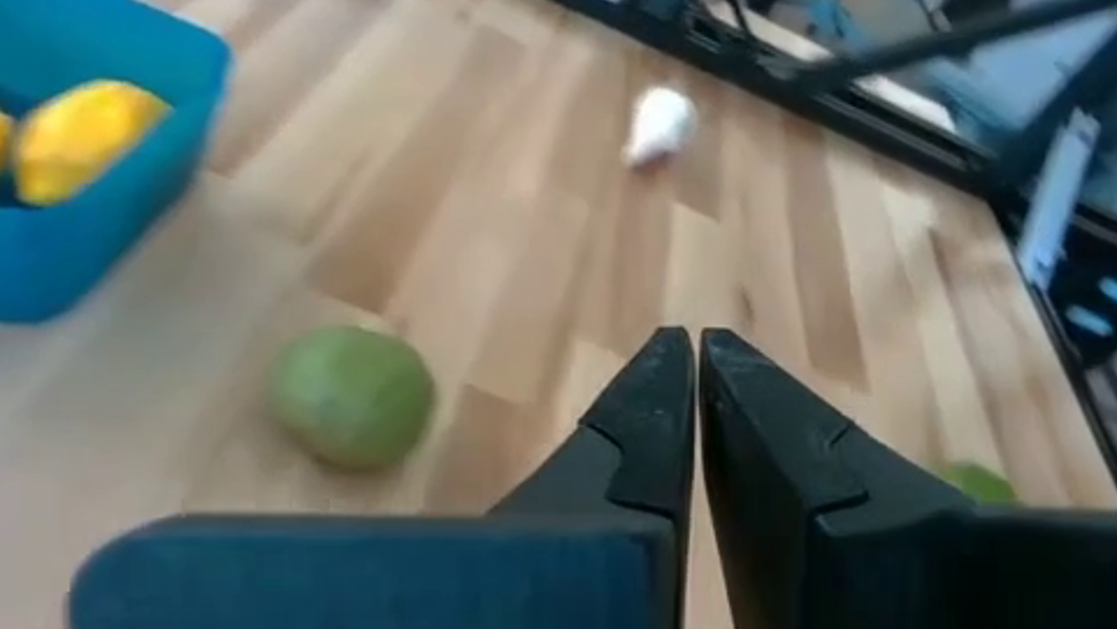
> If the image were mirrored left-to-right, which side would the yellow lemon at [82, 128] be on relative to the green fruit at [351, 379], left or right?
Right
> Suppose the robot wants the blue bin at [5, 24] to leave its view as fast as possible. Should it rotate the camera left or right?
Right
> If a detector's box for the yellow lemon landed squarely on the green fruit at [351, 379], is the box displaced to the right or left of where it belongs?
Right
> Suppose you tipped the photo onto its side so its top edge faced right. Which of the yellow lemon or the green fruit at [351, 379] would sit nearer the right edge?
The yellow lemon
